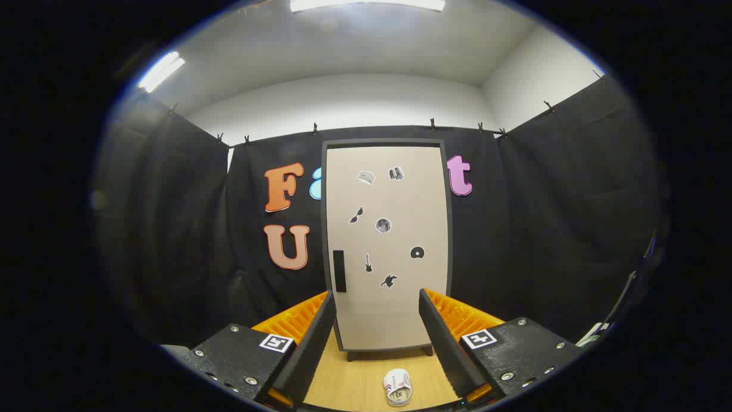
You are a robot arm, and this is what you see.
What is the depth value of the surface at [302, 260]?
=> 1040 mm
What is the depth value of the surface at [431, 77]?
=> 1615 mm
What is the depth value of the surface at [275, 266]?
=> 1048 mm
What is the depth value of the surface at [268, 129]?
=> 1491 mm
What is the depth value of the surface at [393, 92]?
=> 1553 mm
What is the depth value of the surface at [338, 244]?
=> 528 mm
